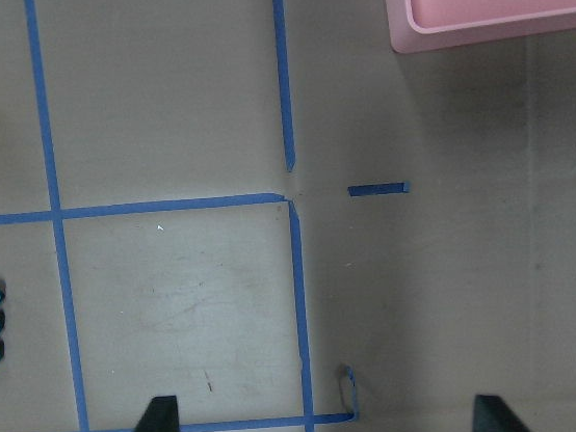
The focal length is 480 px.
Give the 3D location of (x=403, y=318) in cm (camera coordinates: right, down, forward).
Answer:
(12.1, 10.7, 49.8)

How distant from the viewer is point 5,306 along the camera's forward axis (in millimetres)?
503

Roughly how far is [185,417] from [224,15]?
1.363 feet

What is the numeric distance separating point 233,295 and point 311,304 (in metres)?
0.081

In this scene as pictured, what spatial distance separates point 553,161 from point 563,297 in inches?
5.55

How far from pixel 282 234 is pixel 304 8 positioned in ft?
0.725

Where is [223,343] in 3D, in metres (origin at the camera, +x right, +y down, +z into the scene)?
(-0.068, 0.134, 0.503)

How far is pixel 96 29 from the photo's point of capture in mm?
477

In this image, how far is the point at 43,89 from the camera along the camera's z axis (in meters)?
0.482

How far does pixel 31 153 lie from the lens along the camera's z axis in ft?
1.602

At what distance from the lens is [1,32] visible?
1.568 feet

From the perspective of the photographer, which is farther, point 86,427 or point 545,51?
point 86,427

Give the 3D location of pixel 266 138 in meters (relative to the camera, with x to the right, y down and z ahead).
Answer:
(-0.021, -0.077, 0.484)

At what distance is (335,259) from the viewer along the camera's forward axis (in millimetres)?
494

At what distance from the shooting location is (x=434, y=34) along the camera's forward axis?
0.396 m

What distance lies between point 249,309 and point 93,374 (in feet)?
0.592

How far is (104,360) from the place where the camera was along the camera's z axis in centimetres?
50.6

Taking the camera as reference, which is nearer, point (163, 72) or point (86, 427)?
point (163, 72)

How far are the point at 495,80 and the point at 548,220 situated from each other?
15.1 cm

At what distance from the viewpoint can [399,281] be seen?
495mm
